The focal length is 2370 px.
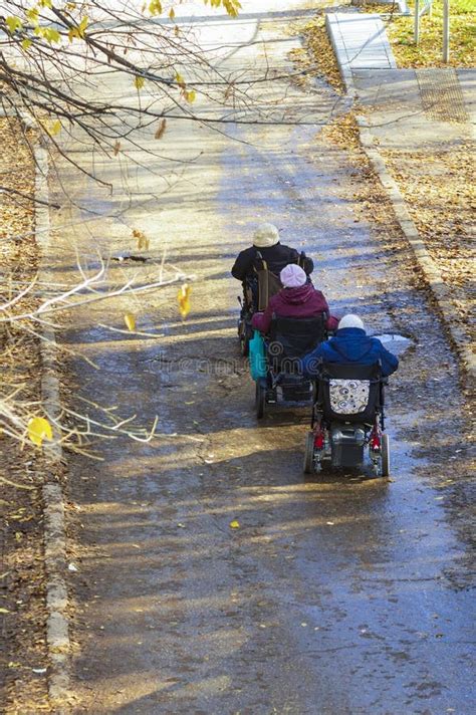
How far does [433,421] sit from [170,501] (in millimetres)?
3437

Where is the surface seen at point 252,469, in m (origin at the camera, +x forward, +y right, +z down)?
(19.50, 0.12, 0.92)

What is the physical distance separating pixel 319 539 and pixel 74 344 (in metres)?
7.56

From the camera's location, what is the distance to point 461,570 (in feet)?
53.8

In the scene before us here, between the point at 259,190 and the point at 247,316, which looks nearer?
the point at 247,316

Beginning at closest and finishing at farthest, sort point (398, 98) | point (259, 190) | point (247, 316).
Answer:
1. point (247, 316)
2. point (259, 190)
3. point (398, 98)

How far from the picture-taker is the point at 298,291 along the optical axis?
20516 millimetres

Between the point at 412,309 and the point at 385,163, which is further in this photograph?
the point at 385,163

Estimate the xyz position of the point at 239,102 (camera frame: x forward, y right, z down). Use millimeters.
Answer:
(42219, 27, -4529)

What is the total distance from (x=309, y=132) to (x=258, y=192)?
259 inches

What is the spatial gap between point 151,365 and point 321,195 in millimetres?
11517

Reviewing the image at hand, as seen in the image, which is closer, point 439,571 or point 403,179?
point 439,571

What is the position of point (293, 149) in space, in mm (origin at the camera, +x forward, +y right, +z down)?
(39156, 920, -3438)

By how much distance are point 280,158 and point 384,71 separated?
29.9 feet

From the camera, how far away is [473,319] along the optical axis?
83.1 ft

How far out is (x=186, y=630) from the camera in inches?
594

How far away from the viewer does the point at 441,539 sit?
1723cm

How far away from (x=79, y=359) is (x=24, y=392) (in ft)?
6.70

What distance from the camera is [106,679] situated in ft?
46.3

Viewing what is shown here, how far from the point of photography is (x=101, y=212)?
33.1m

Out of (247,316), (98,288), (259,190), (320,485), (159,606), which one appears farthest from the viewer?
(259,190)

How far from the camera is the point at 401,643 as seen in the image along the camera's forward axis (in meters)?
14.7

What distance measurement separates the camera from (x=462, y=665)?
46.6ft
